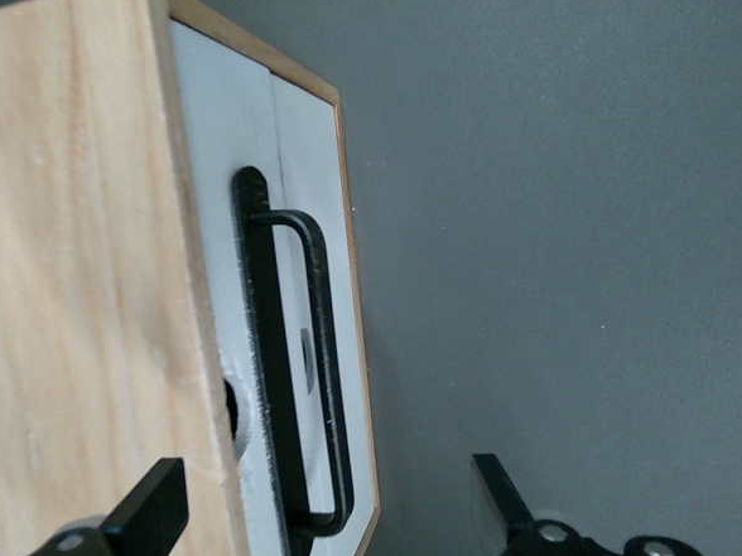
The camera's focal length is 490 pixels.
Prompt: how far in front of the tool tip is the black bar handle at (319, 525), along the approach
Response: 8.4 centimeters.

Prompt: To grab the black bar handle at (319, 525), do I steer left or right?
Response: Left.

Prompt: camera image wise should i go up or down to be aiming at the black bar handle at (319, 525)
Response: Down.

